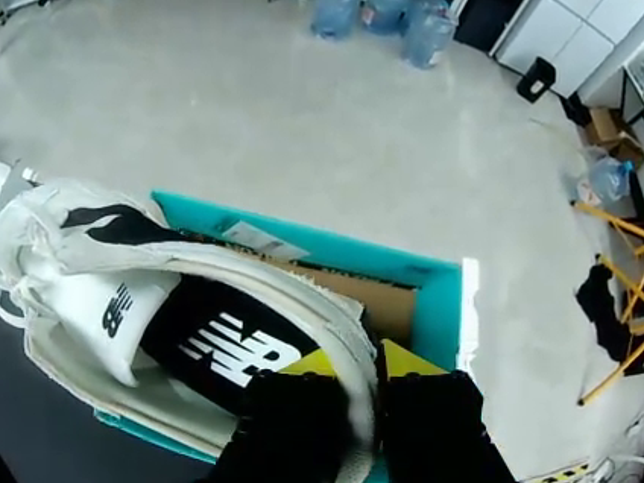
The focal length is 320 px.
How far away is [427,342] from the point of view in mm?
425

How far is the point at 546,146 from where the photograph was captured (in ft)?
5.985

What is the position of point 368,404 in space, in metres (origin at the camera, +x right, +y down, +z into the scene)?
(0.013, 0.052, 0.091)

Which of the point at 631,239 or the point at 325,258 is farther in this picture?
the point at 631,239

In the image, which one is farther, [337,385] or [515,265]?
[515,265]

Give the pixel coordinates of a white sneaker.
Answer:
[151,327]

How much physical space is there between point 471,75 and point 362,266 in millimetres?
2220

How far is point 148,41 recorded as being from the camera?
168.7 centimetres

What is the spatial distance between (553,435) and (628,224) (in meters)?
1.383

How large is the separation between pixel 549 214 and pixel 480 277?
73.2 centimetres

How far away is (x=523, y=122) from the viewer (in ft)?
6.147

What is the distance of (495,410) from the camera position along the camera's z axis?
3.861 ft

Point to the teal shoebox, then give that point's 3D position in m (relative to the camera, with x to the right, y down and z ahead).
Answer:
(426, 303), at (0.156, 0.095, 0.464)

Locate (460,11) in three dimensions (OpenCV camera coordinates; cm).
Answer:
(99.8, -175.6, 181.0)

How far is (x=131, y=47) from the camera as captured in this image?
165.9cm

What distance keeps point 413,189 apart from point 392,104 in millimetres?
573

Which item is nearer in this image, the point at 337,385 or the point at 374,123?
the point at 337,385

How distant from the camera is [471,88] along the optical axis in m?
1.892

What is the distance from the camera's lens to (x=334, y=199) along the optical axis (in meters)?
1.444
